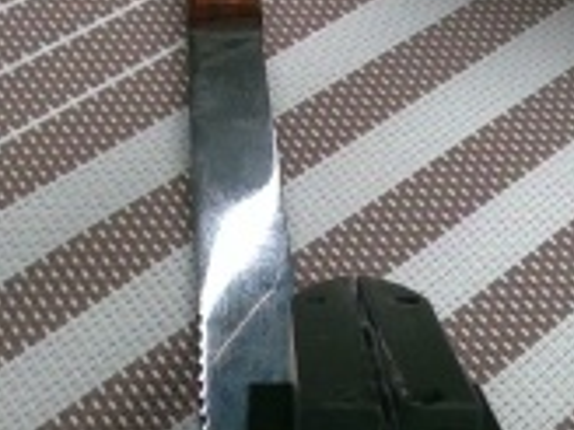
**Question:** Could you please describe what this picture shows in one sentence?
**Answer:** A knife with a shiny, partly serrated metal blade and a reddish-brown handle lies on a brown and pale woven surface, with black gripper fingers next to the blade.

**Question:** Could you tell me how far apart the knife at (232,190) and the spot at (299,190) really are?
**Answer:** 0.012 metres.

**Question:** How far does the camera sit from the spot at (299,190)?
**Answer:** 0.128 metres.

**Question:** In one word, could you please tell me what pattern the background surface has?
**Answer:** Striped

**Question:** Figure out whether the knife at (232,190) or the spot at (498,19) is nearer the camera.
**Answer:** The knife at (232,190).

